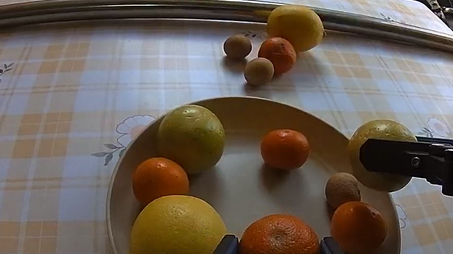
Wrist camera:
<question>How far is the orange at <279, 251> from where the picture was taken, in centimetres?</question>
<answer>Estimated at 12.9 centimetres.</answer>
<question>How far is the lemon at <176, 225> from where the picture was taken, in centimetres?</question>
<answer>Estimated at 16.9 centimetres.</answer>
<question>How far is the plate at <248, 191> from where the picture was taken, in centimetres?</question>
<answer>Estimated at 25.9 centimetres.</answer>
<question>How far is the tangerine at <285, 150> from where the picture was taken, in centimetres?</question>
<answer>Estimated at 25.8 centimetres.</answer>
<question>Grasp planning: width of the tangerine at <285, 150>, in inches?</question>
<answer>1.4 inches, roughly.</answer>
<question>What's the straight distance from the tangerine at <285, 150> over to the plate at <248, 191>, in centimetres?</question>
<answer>Just about 4.0 centimetres.</answer>
